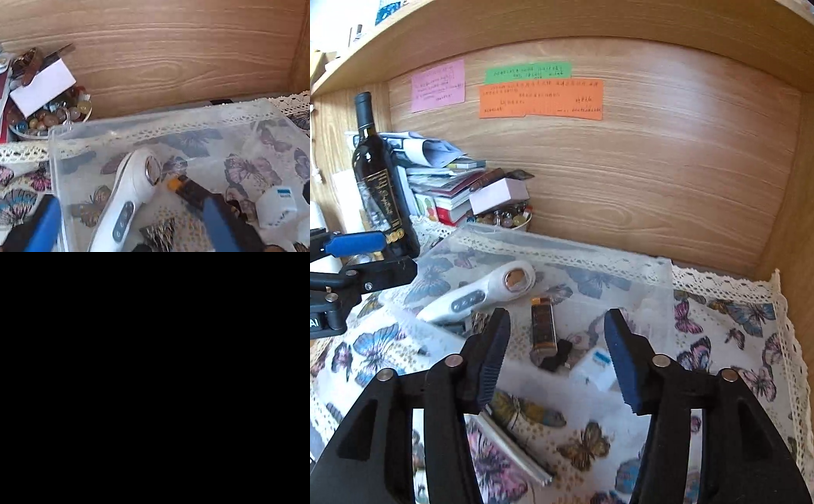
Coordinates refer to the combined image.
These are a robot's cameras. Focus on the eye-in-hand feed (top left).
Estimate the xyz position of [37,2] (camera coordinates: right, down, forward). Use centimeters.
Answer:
(-14.2, -15.4, 28.3)

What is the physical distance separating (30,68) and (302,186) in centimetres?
34.7

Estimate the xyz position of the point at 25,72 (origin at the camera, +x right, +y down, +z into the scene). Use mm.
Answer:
(-135, -57, 257)

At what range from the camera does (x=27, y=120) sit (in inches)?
11.11

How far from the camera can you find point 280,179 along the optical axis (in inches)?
12.07

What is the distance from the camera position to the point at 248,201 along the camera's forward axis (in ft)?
0.904

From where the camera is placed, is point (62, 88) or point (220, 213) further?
point (62, 88)

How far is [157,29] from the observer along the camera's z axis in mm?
366

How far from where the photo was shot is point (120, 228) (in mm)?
213

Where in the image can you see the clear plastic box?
[64,198]

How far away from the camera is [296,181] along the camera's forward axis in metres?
0.302

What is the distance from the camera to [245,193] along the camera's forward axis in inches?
11.21

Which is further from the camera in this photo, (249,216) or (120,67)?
(120,67)

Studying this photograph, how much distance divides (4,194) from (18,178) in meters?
0.025

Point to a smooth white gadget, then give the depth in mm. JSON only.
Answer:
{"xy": [123, 211], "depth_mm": 224}

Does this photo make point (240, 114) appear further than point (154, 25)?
Yes

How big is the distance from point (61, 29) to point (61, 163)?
0.169 meters

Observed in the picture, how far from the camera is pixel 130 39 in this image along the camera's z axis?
0.360m

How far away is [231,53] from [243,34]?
1.54 inches
